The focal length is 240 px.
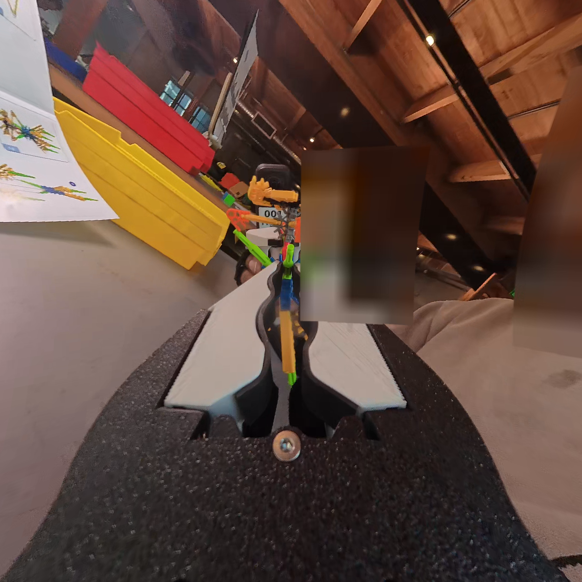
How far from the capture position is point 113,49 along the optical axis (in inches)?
135.88

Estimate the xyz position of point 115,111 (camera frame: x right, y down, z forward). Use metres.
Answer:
(-0.420, -0.428, 0.583)

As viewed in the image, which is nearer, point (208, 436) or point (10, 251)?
point (208, 436)

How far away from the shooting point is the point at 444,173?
409.7 cm

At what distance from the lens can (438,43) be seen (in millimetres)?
2193

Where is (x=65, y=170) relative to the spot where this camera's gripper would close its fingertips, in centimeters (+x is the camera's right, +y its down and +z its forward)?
(-28.3, -13.7, 15.4)

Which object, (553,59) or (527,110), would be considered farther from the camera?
(527,110)

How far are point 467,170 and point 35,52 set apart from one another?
191.42 inches

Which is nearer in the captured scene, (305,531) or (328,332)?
(305,531)

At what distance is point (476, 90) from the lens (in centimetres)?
237.3

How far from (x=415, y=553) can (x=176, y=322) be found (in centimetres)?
29.9

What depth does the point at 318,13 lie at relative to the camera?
3.098m

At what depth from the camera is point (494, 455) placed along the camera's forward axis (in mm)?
213

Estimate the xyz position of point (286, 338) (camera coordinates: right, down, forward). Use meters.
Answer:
(-0.003, 0.028, 0.144)

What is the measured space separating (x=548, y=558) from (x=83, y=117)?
735 millimetres

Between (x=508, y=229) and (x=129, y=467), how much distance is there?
17.523 feet

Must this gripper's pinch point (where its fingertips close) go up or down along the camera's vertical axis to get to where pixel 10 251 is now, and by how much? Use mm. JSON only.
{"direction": "up", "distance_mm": 21}

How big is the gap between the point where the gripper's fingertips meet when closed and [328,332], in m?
0.073

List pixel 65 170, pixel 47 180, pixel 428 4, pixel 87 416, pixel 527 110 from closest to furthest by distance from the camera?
1. pixel 87 416
2. pixel 47 180
3. pixel 65 170
4. pixel 428 4
5. pixel 527 110

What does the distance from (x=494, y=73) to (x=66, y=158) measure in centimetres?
349.2

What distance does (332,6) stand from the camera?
309.1 cm

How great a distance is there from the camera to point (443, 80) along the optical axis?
3006mm

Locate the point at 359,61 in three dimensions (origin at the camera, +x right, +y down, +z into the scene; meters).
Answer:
(0.947, -3.150, 3.354)

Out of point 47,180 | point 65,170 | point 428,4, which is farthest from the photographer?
point 428,4

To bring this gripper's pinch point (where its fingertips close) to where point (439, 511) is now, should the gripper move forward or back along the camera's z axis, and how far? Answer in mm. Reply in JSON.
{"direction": "back", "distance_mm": 109}

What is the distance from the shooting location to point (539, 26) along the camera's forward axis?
2020 mm

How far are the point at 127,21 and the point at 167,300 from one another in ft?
17.974
